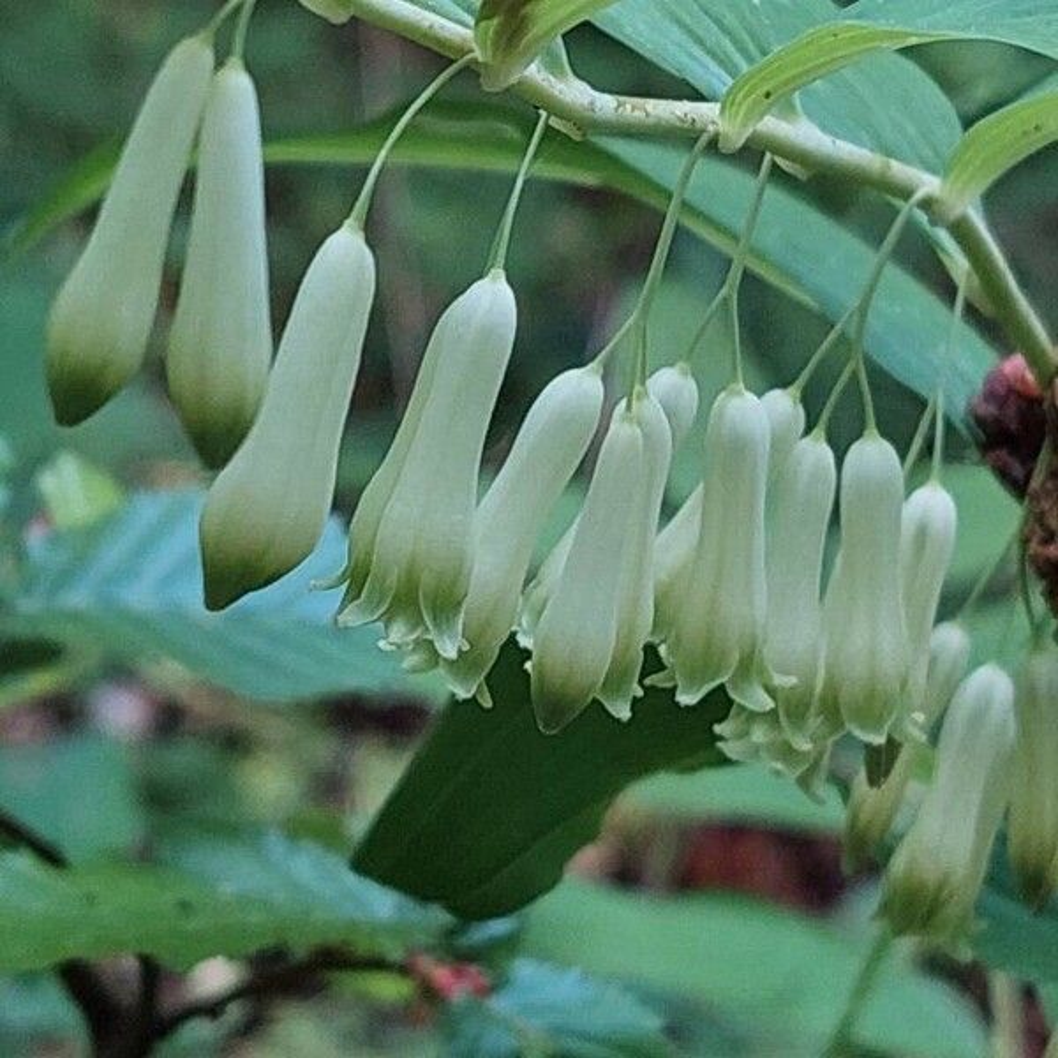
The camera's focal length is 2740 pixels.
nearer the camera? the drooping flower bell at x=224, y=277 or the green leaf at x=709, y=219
drooping flower bell
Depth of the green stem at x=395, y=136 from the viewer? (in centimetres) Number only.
12.8
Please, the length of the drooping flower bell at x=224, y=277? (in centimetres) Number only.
1.8
